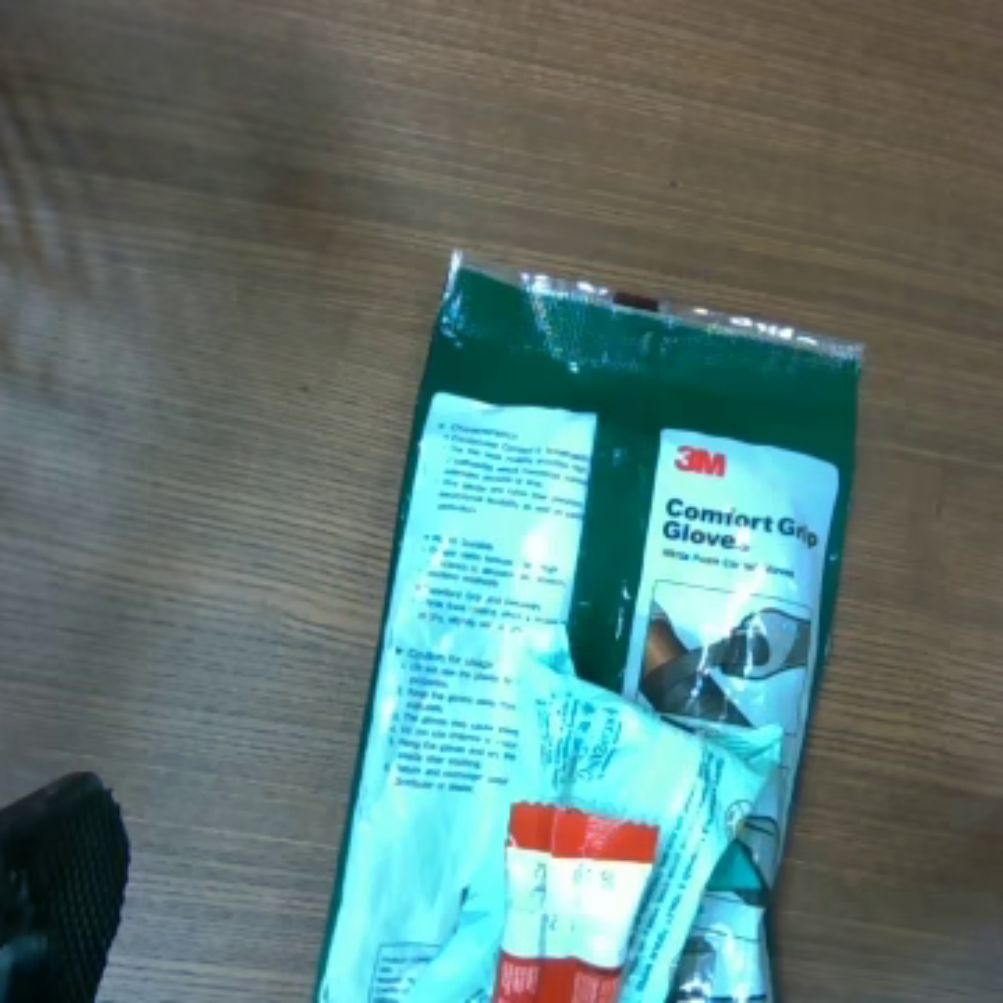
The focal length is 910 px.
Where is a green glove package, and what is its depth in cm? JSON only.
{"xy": [622, 525], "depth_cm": 27.0}
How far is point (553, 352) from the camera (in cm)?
28.2
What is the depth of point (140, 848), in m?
0.250
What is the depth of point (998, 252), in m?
0.321
